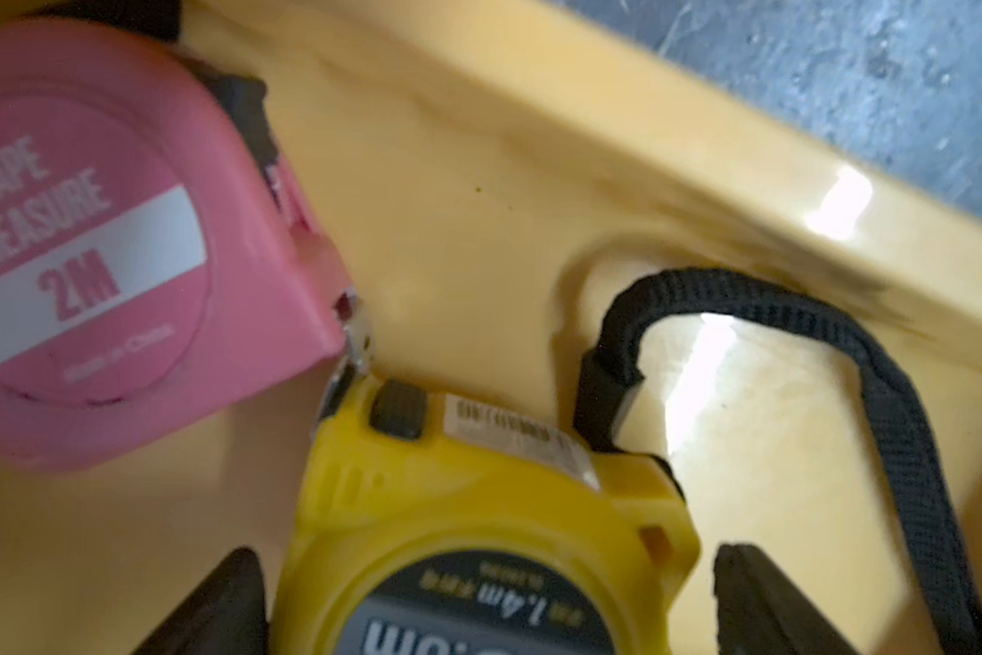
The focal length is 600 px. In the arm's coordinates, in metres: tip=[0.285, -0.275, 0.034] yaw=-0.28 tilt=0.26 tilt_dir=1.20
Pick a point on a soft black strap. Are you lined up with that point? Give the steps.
Soft black strap: at (675, 292)
Spot straight below the gripper: (484, 586)
Gap right in the image ≈ 0.032 m
Gap up in the image ≈ 0.041 m
Image right, in the arm's axes = (cos(yaw), sin(yaw)) = (cos(-0.28), sin(-0.28)) = (0.961, -0.276)
Image up, in the arm's axes = (-sin(yaw), cos(yaw)) = (0.276, 0.961)
Move = gap right * image right + gap up * image up = 0.032 * (0.961, -0.276) + 0.041 * (0.276, 0.961) = (0.042, 0.031) m
Goal = tip + move = (0.285, -0.275) + (0.042, 0.031) = (0.327, -0.244) m
Distance to move = sqrt(0.042^2 + 0.031^2) = 0.052 m
Lined up (within 0.02 m)? 0.052 >= 0.02, so no
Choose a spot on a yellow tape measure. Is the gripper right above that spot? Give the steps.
Yellow tape measure: at (490, 560)
Spot straight below the gripper: (484, 586)
Gap right in the image ≈ 0.000 m
Gap up in the image ≈ 0.017 m
Image right, in the arm's axes = (cos(yaw), sin(yaw)) = (cos(-0.28), sin(-0.28)) = (0.961, -0.276)
Image up, in the arm's axes = (-sin(yaw), cos(yaw)) = (0.276, 0.961)
Move = gap right * image right + gap up * image up = 0.000 * (0.961, -0.276) + 0.017 * (0.276, 0.961) = (0.005, 0.016) m
Goal = tip + move = (0.285, -0.275) + (0.005, 0.016) = (0.290, -0.259) m
Distance to move = sqrt(0.005^2 + 0.016^2) = 0.017 m
Lined up (within 0.02 m)? 0.017 < 0.02, so yes
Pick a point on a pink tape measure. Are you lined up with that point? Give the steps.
Pink tape measure: at (104, 277)
Spot straight below the gripper: (484, 586)
Gap right in the image ≈ -0.050 m
Gap up in the image ≈ 0.049 m
Image right, in the arm's axes = (cos(yaw), sin(yaw)) = (cos(-0.28), sin(-0.28)) = (0.961, -0.276)
Image up, in the arm's axes = (-sin(yaw), cos(yaw)) = (0.276, 0.961)
Move = gap right * image right + gap up * image up = -0.050 * (0.961, -0.276) + 0.049 * (0.276, 0.961) = (-0.035, 0.061) m
Goal = tip + move = (0.285, -0.275) + (-0.035, 0.061) = (0.250, -0.214) m
Distance to move = sqrt((-0.035)^2 + 0.061^2) = 0.070 m
Lined up (within 0.02 m)? 0.070 >= 0.02, so no
